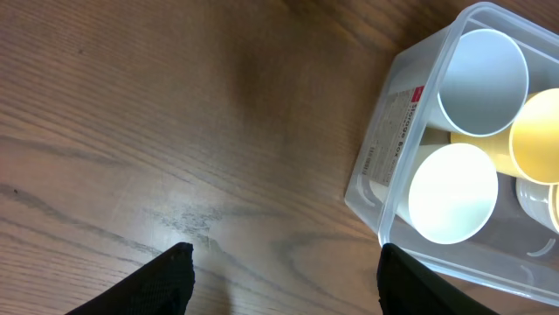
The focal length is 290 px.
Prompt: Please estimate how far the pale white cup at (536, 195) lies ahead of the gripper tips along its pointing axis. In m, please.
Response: For the fingertips to be even with the pale white cup at (536, 195), the arm must advance 0.169 metres.

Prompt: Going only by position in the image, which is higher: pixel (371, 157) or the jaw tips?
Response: In the image, pixel (371, 157) appears higher than the jaw tips.

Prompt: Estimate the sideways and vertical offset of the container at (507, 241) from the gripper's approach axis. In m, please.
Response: The in-plane displacement from the gripper axis to the container at (507, 241) amounts to 0.271 metres to the right and 0.163 metres down.

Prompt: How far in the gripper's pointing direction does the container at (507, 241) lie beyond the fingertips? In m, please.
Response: The along-axis distance from the fingertips to the container at (507, 241) works out to 0.188 metres.

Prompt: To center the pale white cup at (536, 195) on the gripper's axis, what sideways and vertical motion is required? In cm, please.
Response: In the gripper's frame, pointing the fingers straight at the pale white cup at (536, 195) calls for a shift of 25.9 centimetres to the right and 8.6 centimetres down.

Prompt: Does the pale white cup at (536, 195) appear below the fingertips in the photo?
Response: No.

